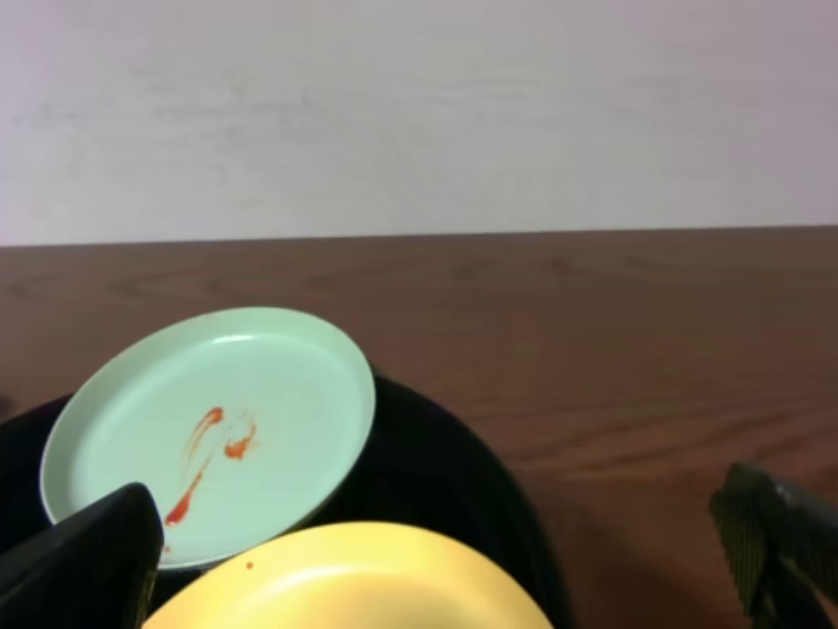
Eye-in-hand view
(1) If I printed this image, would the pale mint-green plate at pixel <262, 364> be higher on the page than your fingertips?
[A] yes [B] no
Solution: A
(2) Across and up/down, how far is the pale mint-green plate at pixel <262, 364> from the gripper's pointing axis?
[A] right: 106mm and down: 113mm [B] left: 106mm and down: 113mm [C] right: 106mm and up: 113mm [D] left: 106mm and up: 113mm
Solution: B
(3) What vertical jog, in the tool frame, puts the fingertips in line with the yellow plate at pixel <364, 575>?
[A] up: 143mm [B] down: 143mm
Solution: B
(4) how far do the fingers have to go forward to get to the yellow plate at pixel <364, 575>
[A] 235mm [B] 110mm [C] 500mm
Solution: B
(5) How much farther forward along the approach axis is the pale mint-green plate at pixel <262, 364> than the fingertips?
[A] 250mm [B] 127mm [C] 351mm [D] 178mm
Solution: A
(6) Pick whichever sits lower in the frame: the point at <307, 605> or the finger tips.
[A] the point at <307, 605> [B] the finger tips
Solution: A
